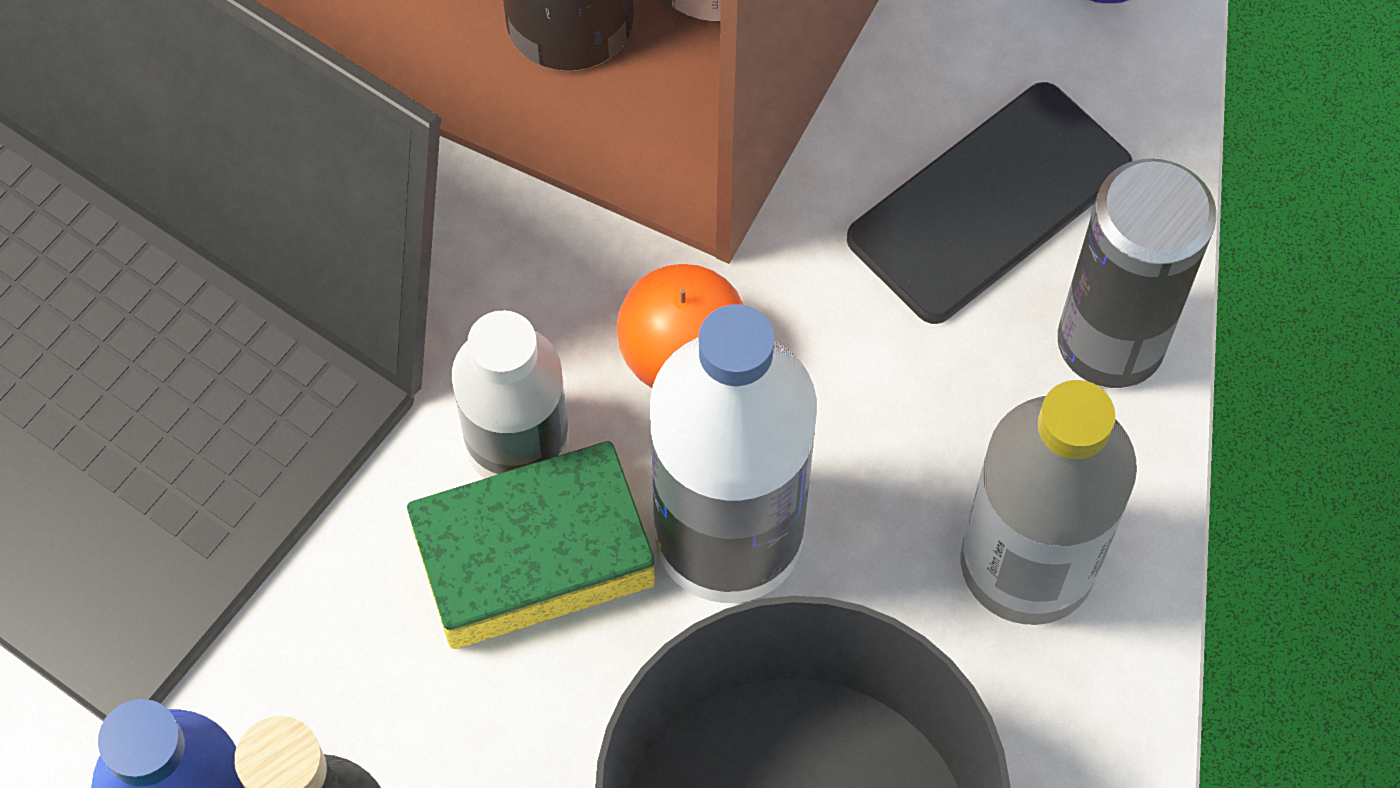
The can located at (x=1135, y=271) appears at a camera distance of 42 inches.
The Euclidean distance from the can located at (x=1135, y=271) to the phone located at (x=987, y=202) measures 6 inches.
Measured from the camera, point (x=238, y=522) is 45 inches away.
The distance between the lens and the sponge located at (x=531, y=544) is 43 inches.
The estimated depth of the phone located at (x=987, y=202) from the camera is 48 inches.
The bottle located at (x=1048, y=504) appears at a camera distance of 40 inches.
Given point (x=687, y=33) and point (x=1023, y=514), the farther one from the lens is point (x=687, y=33).
